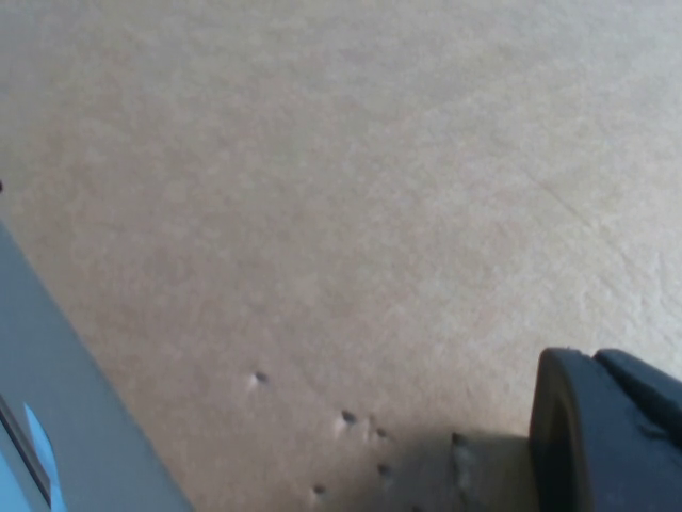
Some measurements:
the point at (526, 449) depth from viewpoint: 11.7 centimeters
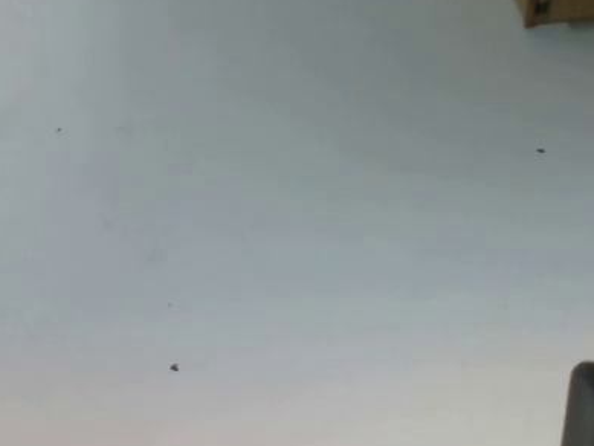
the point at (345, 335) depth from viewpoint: 29.4 centimeters
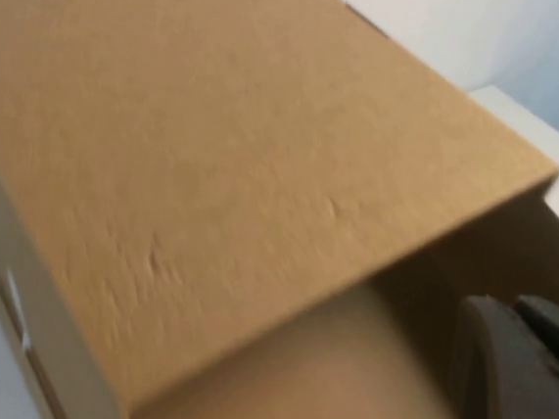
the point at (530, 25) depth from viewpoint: 85.9 centimeters
